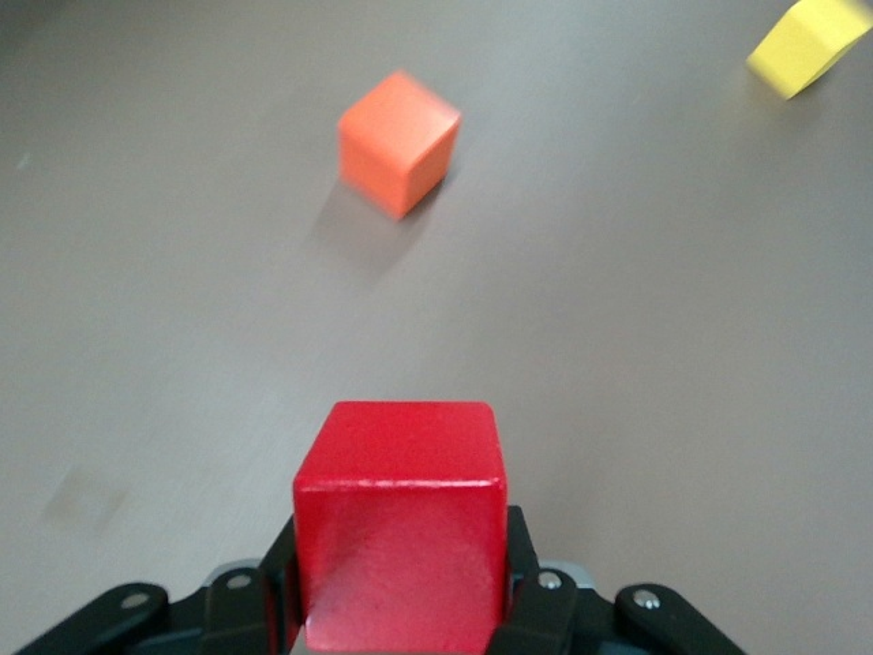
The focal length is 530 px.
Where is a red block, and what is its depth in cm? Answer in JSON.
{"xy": [401, 481], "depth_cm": 12.1}
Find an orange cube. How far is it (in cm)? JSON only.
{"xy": [398, 133], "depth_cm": 28.8}
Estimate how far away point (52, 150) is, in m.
0.298
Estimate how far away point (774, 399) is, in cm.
32.3
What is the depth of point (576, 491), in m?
0.283
